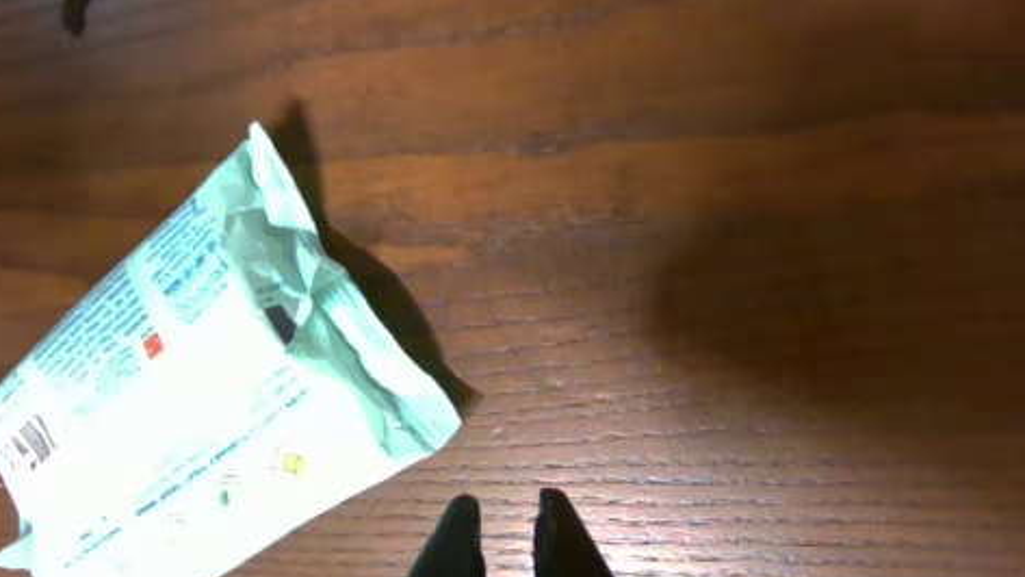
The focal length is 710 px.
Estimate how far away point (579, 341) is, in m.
0.146
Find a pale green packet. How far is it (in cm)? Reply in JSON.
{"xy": [217, 398], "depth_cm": 15.6}
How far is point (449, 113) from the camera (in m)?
0.155
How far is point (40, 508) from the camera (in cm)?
17.5
